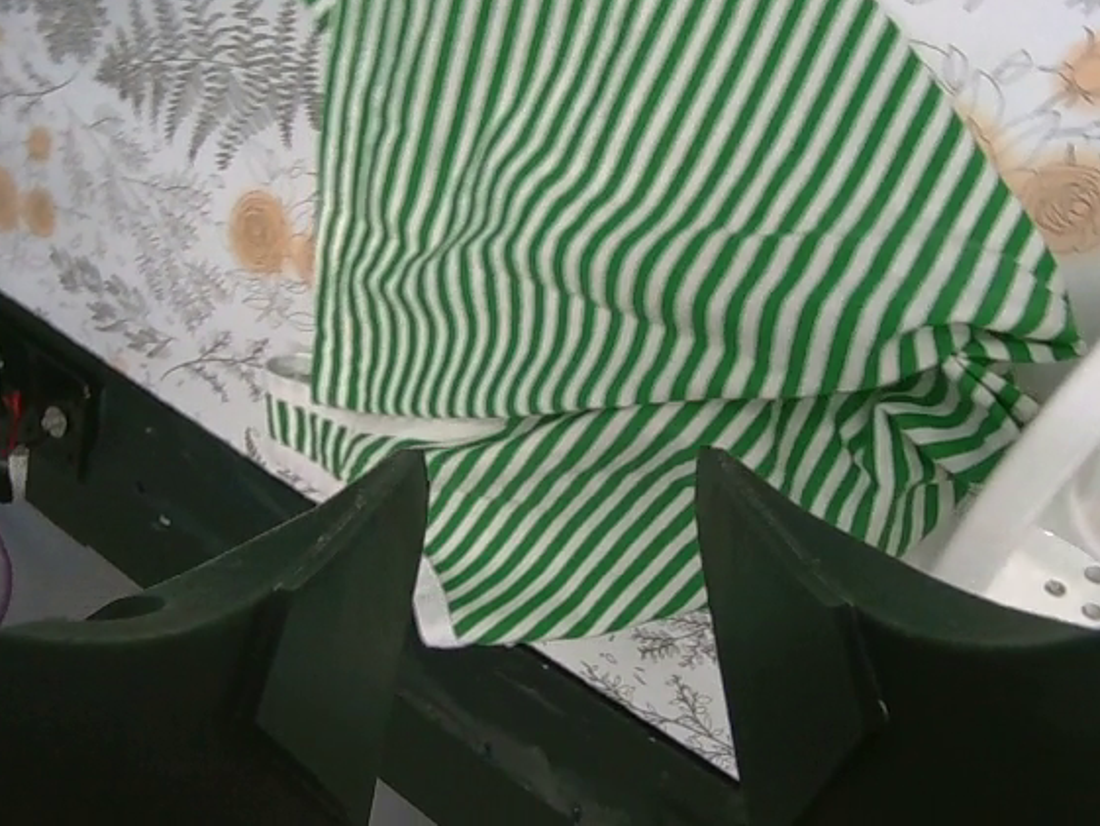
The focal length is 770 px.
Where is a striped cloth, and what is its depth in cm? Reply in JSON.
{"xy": [659, 206], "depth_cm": 26.4}
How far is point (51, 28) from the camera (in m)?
0.41
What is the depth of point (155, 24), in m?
0.38
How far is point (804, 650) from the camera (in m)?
0.08
